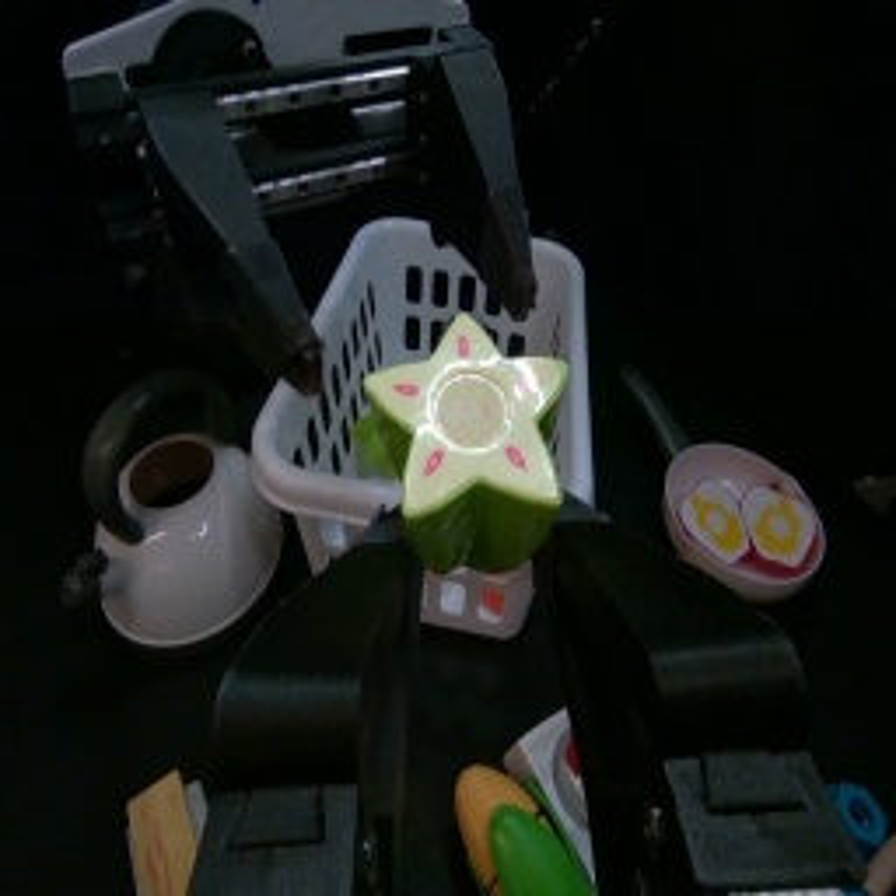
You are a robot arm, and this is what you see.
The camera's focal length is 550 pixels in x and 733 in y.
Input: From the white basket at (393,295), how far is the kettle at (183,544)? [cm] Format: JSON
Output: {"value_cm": 26.1}
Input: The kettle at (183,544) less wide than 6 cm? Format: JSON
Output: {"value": false}
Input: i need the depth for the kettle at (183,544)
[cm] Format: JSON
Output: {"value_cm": 34.1}
